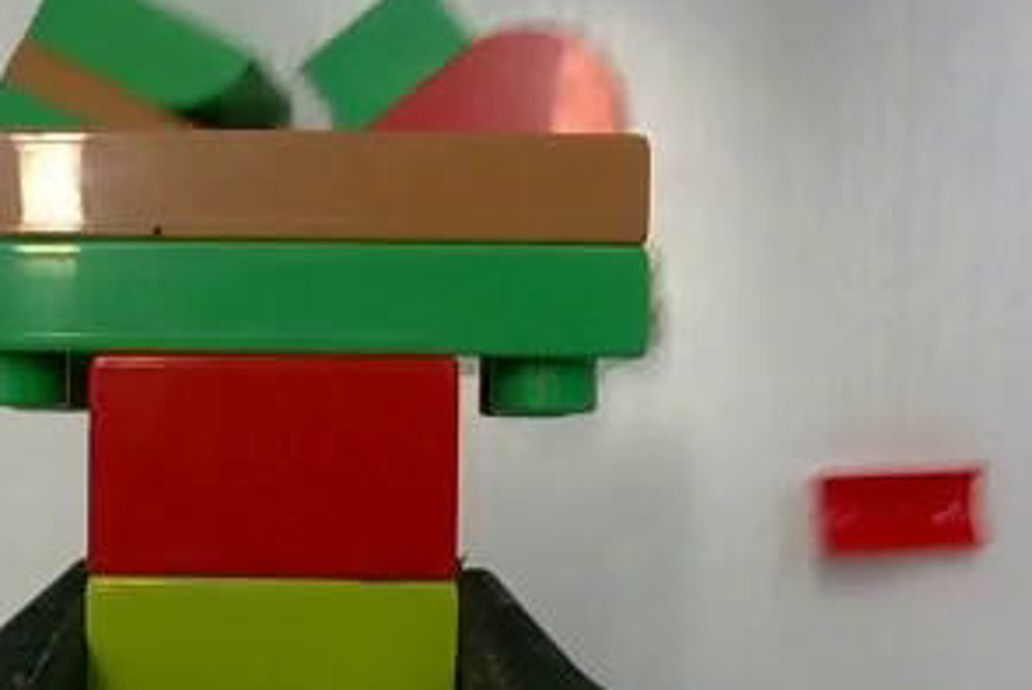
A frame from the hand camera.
Prompt: Seen through the front of a slide of this image, which side holds the brown plate seen at [278, 183], right or left?
A. right
B. left
Response: B

Prompt: Tapping the red brick seen at [274, 464] on its right edge sends it which way, away from the centre or toward the centre of the image?
A. toward the centre
B. away from the centre
Response: B

